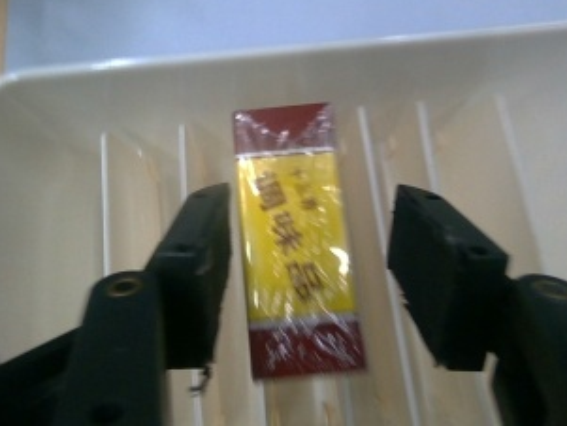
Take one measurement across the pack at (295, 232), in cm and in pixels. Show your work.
Physical size ≈ 5.8 cm
Opposite edges: (283, 108), (309, 373)
Size in the image = √((309 - 283)² + (373 - 108)²) = 266 px
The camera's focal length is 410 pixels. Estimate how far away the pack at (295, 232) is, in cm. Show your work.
Depth = focal length × physical size / size in the image = 410 × 5.8 / 266 = 8.9 cm
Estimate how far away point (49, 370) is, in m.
0.063
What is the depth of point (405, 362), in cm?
18.8
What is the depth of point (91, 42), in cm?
24.5
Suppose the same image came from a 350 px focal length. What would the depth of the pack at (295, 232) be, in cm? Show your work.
Depth = focal length × physical size / size in the image = 350 × 5.8 / 266 = 7.6 cm
